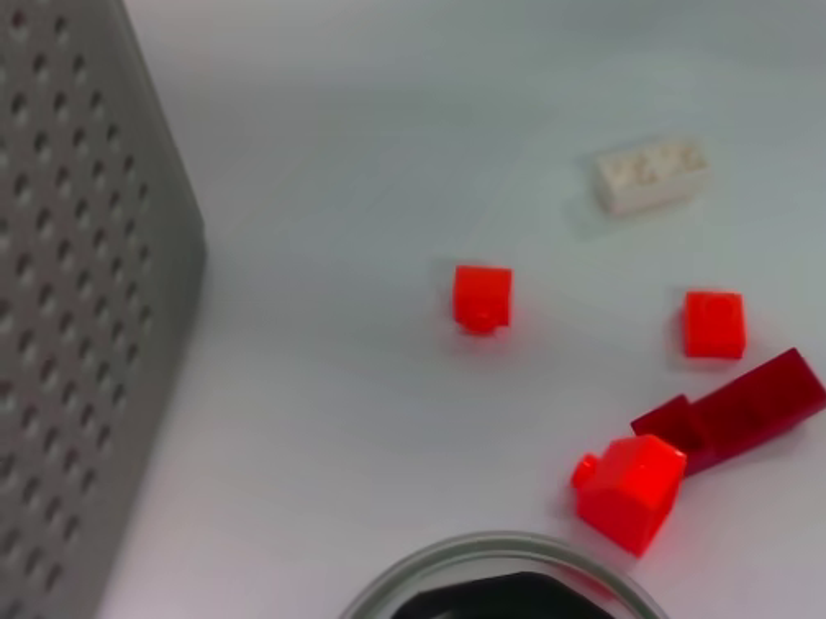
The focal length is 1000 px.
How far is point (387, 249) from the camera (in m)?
0.297
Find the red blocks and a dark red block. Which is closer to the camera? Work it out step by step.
Red blocks: pixel (631, 490), depth ≈ 22.1 cm
Dark red block: pixel (738, 410), depth ≈ 25.4 cm
Compare the depths: 22.1 < 25.4
Closer: red blocks
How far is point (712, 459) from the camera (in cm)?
25.1
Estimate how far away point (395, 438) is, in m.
0.261
